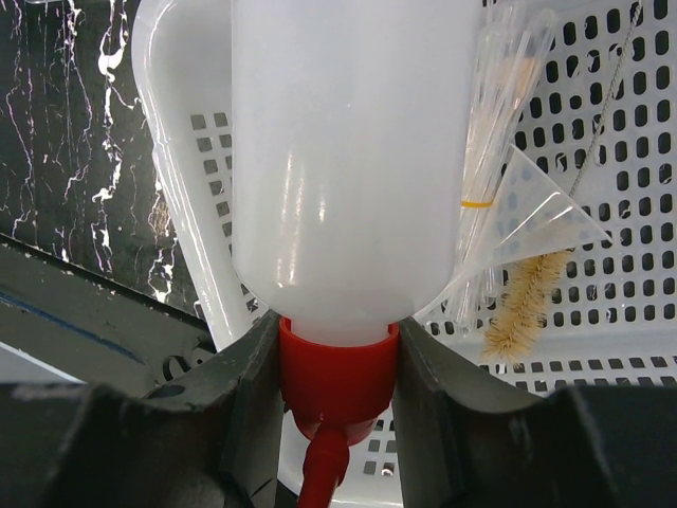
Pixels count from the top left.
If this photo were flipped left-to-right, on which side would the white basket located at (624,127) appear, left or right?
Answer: left
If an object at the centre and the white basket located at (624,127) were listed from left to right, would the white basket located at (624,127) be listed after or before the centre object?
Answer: after
